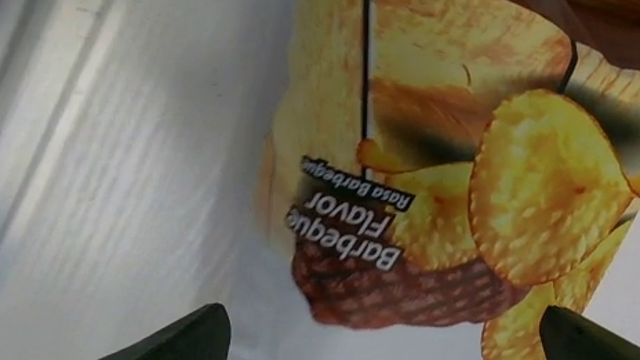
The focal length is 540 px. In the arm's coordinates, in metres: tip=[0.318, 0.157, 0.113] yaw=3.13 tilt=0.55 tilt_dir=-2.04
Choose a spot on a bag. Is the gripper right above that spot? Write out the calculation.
Bag: pixel (483, 113)
Where the gripper would land: (371, 282)
Offset right in the picture ≈ 0.032 m
Offset up in the picture ≈ 0.050 m
Picture right, in the arm's axes = (cos(yaw), sin(yaw)) = (cos(3.13), sin(3.13)) = (-1.000, 0.012)
Picture up, in the arm's axes = (-sin(yaw), cos(yaw)) = (-0.012, -1.000)
Move = offset right × picture right + offset up × picture up = 0.032 × (-1.000, 0.012) + 0.050 × (-0.012, -1.000) = (-0.033, -0.050) m
Target = tip + move = (0.318, 0.157) + (-0.033, -0.050) = (0.285, 0.107) m
Distance to move = √((-0.033)² + (-0.050)²) = 0.060 m
Lined up (within 0.02 m)? 0.060 ≥ 0.02, so no
